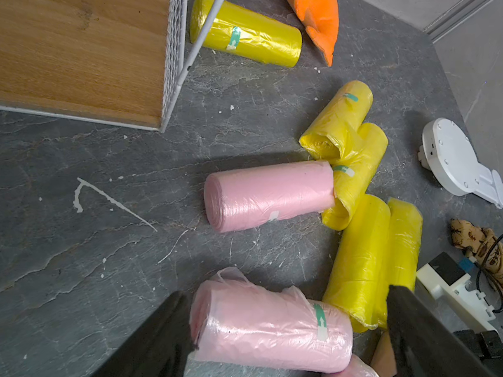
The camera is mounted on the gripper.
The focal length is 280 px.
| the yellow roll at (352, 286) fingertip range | 19.7 centimetres |
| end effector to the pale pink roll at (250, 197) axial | 13.5 centimetres |
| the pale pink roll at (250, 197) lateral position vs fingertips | left by 3.4 centimetres |
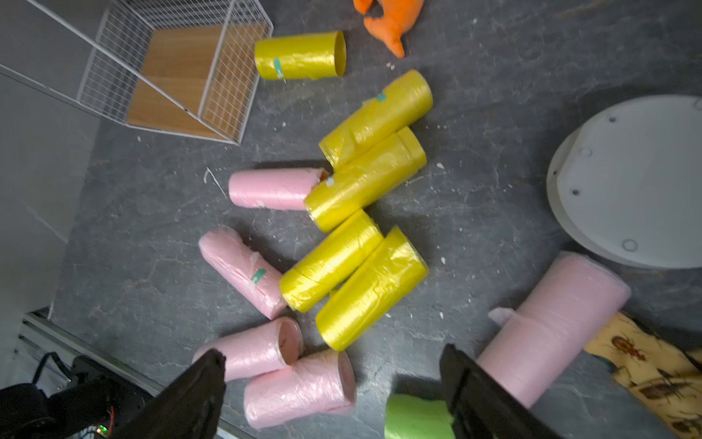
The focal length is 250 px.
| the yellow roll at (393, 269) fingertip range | 16.5 centimetres |
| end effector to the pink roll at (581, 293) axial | 9.6 centimetres |
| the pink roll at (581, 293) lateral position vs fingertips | right by 20.1 centimetres |
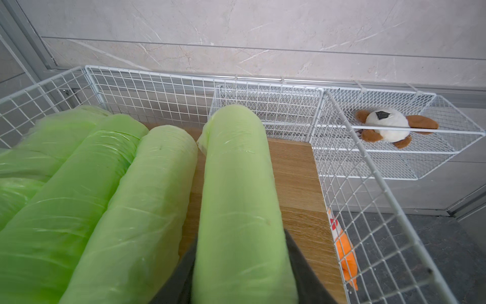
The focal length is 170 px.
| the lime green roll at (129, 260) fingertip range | 5.7 centimetres |
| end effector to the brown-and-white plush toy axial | 21.8 centimetres |
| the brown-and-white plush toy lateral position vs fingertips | right by 24.3 centimetres |
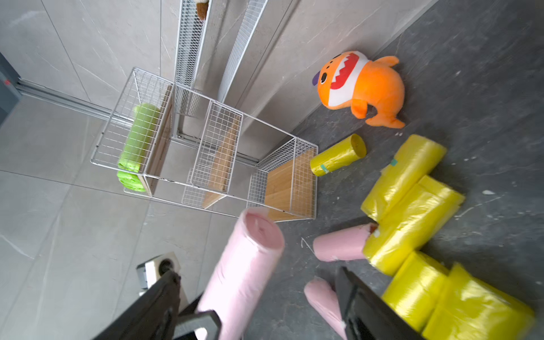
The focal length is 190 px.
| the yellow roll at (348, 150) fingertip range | 36.5 centimetres |
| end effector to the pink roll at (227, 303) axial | 3.5 centimetres |
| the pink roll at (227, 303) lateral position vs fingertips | left by 3.0 centimetres |
